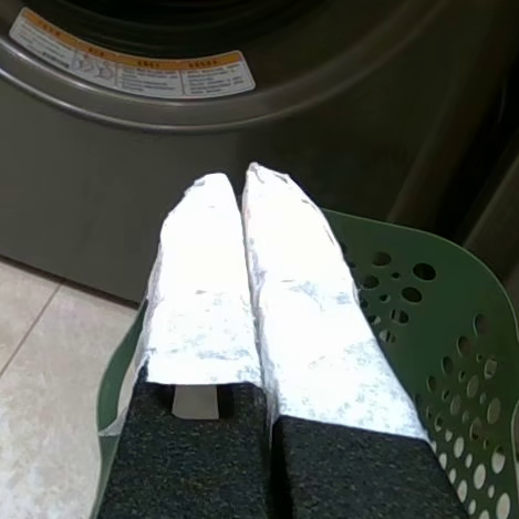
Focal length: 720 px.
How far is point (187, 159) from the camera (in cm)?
71.2
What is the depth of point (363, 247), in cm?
63.5
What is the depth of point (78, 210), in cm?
81.9
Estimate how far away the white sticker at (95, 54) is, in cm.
72.9
